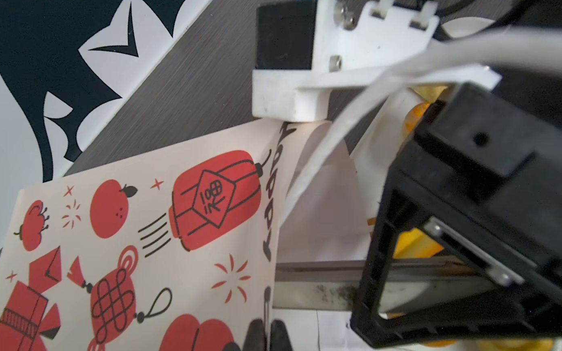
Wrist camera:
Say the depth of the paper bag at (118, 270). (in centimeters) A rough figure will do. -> 16 centimeters.
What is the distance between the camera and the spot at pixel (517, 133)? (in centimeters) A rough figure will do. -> Maybe 7 centimeters.
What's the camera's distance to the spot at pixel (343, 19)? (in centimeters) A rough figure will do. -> 11 centimeters, roughly.
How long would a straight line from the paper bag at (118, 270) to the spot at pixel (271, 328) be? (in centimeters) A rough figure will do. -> Best guess: 12 centimeters.
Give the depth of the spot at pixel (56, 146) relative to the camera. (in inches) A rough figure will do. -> Depth: 15 inches.
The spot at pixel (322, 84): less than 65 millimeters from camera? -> No.
